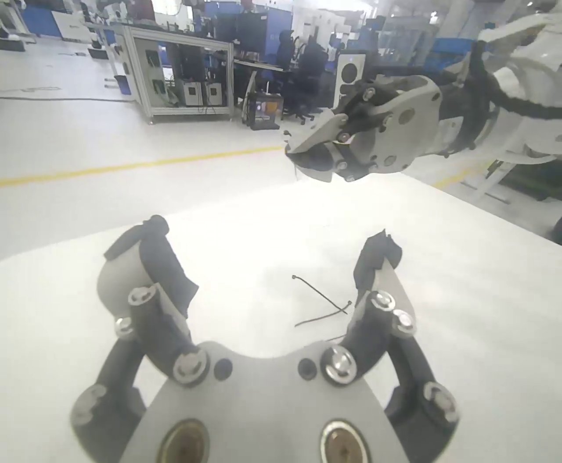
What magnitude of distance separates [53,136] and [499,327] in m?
3.343

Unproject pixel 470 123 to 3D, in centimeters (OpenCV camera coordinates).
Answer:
(16.3, -8.7, 16.0)

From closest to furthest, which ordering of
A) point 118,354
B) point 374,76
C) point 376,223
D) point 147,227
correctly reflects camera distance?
point 118,354 < point 147,227 < point 374,76 < point 376,223

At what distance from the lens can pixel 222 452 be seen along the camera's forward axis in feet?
0.146

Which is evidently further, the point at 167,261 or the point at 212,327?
the point at 212,327

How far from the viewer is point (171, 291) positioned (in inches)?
3.61

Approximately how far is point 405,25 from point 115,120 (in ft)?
17.899

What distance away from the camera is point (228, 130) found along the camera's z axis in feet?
8.884

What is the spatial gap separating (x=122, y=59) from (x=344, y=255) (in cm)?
355.6

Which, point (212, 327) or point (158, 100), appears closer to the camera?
point (212, 327)

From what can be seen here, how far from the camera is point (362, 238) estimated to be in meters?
0.406

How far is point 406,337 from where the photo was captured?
2.95 inches

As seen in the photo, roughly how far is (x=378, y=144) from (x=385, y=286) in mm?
138

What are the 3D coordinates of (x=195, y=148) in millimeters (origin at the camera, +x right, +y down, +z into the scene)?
(-840, -914, 2203)

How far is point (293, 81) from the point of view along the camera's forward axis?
3168 mm

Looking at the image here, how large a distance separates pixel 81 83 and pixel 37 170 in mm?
3290

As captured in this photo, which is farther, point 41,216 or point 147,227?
point 41,216

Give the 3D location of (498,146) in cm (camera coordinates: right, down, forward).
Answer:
(20.0, -7.3, 17.1)

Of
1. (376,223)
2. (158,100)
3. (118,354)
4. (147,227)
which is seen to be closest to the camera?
(118,354)

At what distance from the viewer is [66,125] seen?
2274mm

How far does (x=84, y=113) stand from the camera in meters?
2.591

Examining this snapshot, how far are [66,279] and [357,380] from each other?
0.381m

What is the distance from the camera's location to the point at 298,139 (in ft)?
0.584
